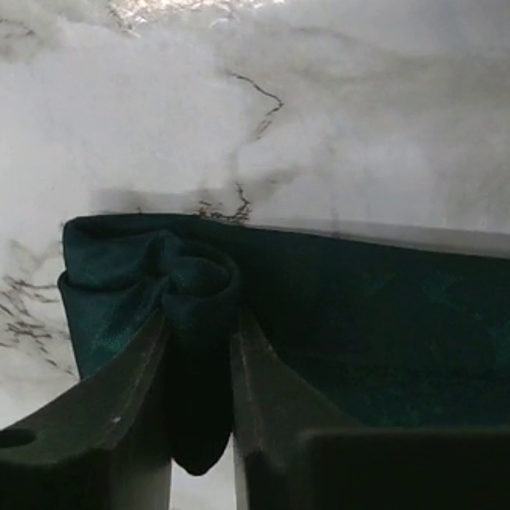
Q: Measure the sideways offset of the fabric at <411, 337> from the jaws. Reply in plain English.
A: The sideways correction needed to align the end effector with the fabric at <411, 337> is 5.0 centimeters right.
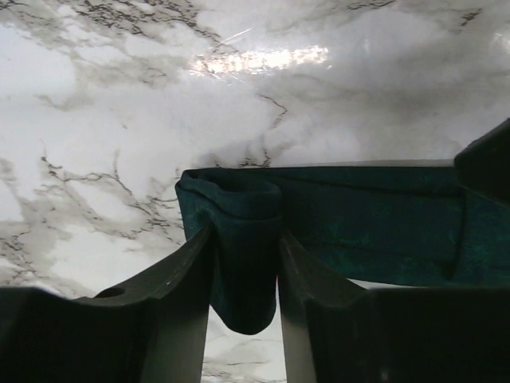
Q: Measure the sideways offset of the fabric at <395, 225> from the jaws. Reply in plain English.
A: The sideways correction needed to align the end effector with the fabric at <395, 225> is 7.4 centimeters right.
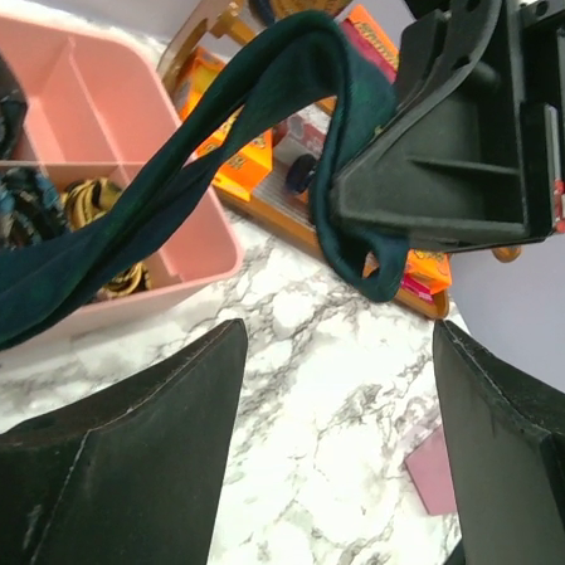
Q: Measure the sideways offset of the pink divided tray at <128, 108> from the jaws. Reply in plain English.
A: The sideways correction needed to align the end effector with the pink divided tray at <128, 108> is 20.3 centimeters left.
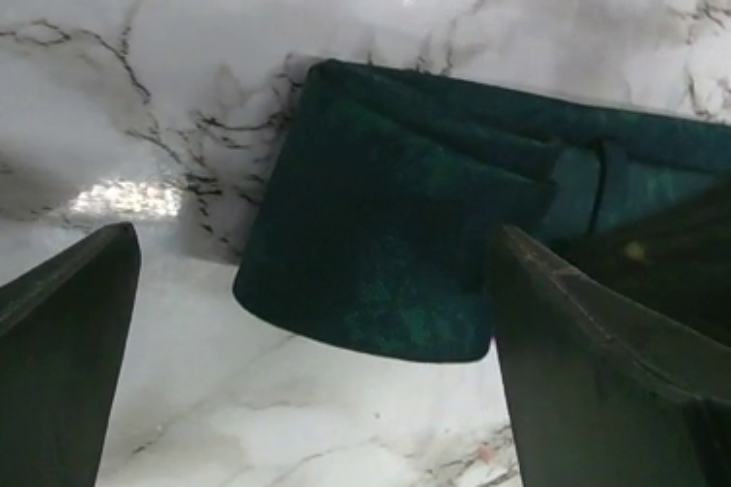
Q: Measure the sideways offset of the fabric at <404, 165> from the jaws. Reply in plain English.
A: The sideways correction needed to align the end effector with the fabric at <404, 165> is 2.1 centimeters right.
